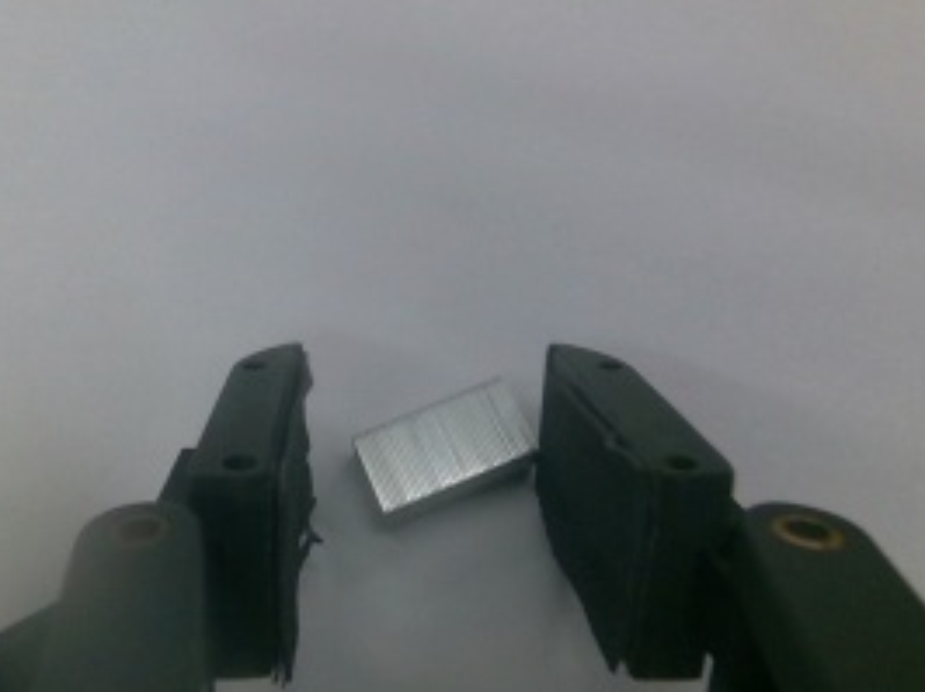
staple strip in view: yes
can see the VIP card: no
